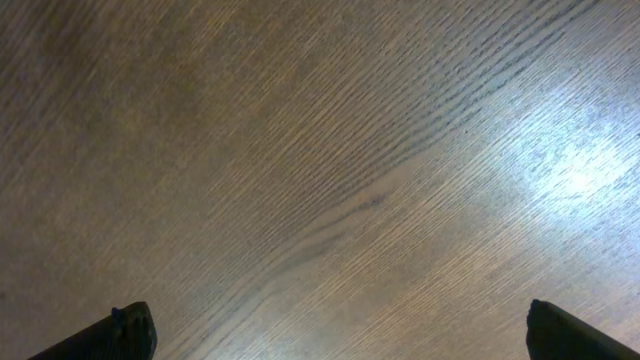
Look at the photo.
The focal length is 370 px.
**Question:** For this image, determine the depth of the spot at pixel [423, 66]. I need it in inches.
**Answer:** The spot at pixel [423, 66] sits about 8.0 inches away.

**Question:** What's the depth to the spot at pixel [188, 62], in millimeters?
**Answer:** Maybe 204 millimeters.

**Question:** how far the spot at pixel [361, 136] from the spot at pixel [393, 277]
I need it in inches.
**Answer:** Close to 4.0 inches.

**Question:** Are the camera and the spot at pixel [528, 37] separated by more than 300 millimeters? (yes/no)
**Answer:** No.

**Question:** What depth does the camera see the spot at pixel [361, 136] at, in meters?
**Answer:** Around 0.217 meters.

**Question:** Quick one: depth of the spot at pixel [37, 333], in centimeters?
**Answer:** About 27.7 centimeters.

